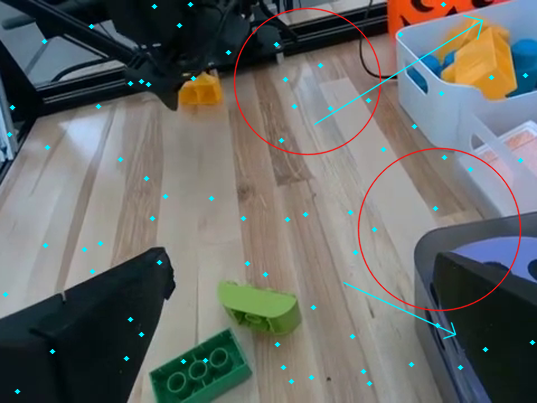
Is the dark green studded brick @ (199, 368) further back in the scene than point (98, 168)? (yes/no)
no
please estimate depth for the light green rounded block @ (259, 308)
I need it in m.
About 0.263 m.
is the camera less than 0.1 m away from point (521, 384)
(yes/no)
yes
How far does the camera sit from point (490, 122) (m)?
0.331 m from the camera.
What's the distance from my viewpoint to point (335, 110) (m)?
0.466 m.
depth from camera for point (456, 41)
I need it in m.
About 0.403 m.
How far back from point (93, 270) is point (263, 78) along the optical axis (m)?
My estimate is 0.198 m.
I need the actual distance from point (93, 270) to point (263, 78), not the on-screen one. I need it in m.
approx 0.360 m
